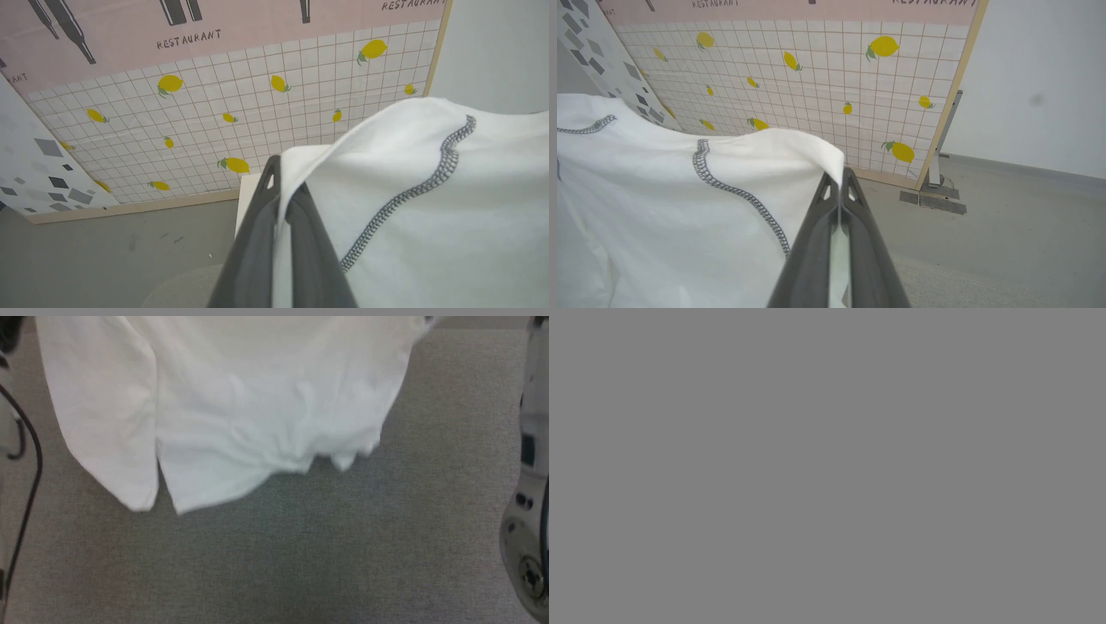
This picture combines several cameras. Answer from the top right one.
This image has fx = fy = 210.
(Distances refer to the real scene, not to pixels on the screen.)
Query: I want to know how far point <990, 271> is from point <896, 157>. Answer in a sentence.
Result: Point <896, 157> lies at a distance from point <990, 271> of about 0.460 m.
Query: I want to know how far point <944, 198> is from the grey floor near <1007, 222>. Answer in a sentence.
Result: The grey floor near <1007, 222> lies at a distance from point <944, 198> of about 0.222 m.
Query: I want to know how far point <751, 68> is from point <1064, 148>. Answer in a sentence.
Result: Point <1064, 148> lies at a distance from point <751, 68> of about 1.143 m.
